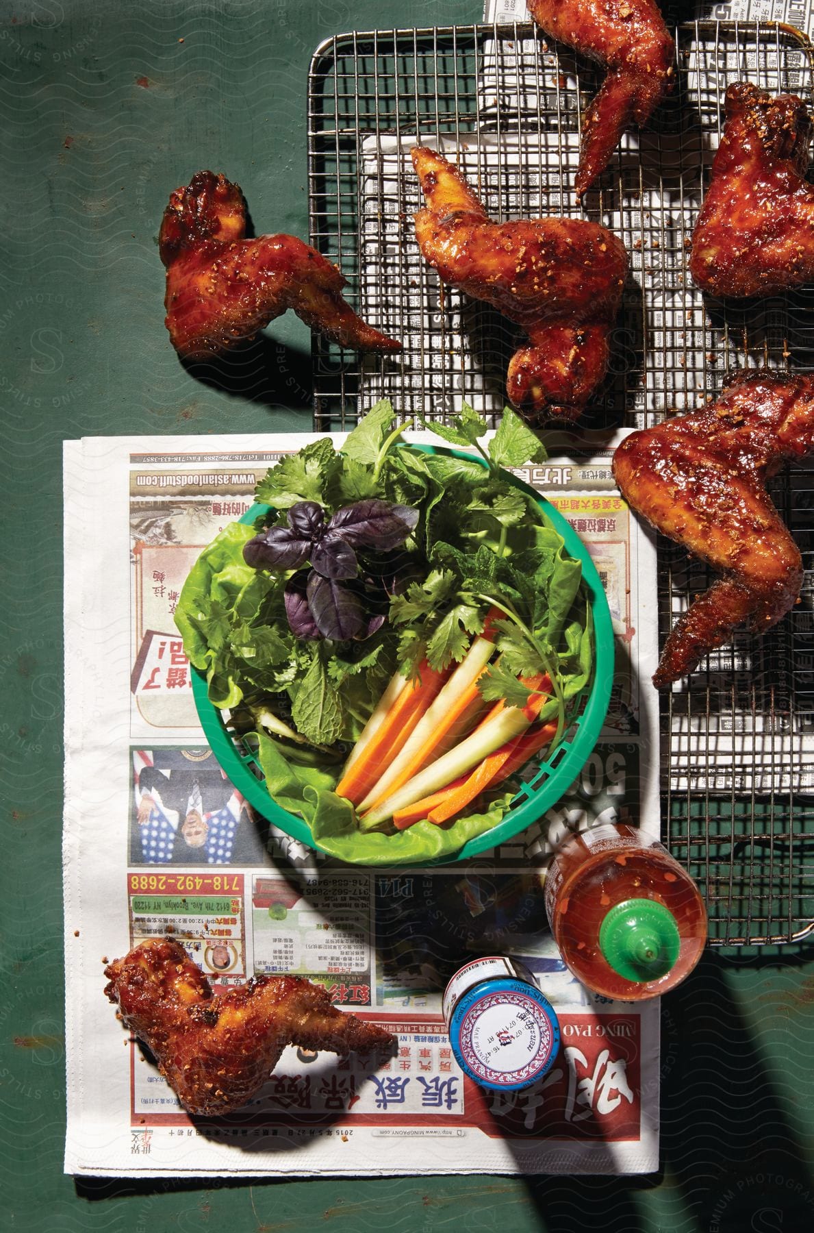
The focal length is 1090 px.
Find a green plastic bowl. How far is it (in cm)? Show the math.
Pixel: (543, 775)
Endpoints: (233, 782), (613, 659)
Size in the image = sqrt((613 - 233)^2 + (782 - 659)^2) = 399 px
True size: about 17.7 cm
Depth = focal length * true size / size in the image = 1090 * 17.7 / 399 = 48.4 cm
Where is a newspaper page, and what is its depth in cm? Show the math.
Pixel: (311, 892)
Endpoints: (77, 442), (483, 1169)
Size in the image = sqrt((483 - 77)^2 + (1169 - 442)^2) = 833 px
True size: about 42.7 cm
Depth = focal length * true size / size in the image = 1090 * 42.7 / 833 = 55.9 cm
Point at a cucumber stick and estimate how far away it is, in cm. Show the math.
Pixel: (435, 714)
Endpoints: (361, 810), (490, 639)
Size in the image = sqrt((490 - 361)^2 + (810 - 639)^2) = 214 px
True size: about 9.2 cm
Depth = focal length * true size / size in the image = 1090 * 9.2 / 214 = 46.9 cm
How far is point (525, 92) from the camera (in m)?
0.551
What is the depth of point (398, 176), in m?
0.551
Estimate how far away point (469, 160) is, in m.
0.553
